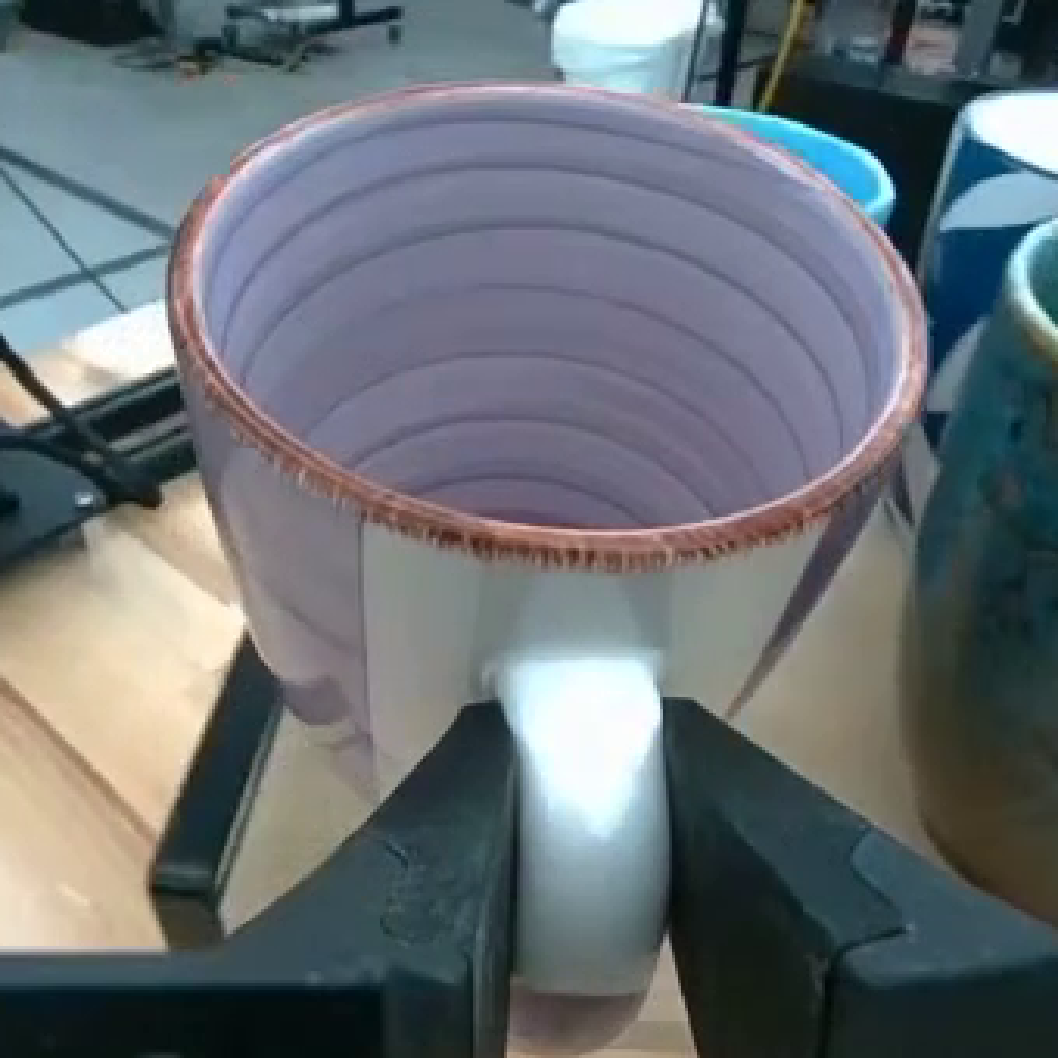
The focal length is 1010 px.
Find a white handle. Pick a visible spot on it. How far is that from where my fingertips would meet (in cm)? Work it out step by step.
Where the fingertips would meet: pixel (596, 739), depth ≈ 10.9 cm
White handle: pixel (583, 701), depth ≈ 9.9 cm
Ahead = object depth - fingertip depth = 9.9 - 10.9 = -1.0 cm
Right of the fingertips ≈ -0.2 cm
Down from the fingertips ≈ -0.5 cm
Straight-line distance = sqrt(ahead^2 + right^2 + down^2) = sqrt((-1.0)^2 + (-0.2)^2 + (-0.5)^2) = 1.1 cm
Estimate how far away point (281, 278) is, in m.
0.138
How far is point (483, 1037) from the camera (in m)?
0.075
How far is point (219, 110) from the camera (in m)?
3.753
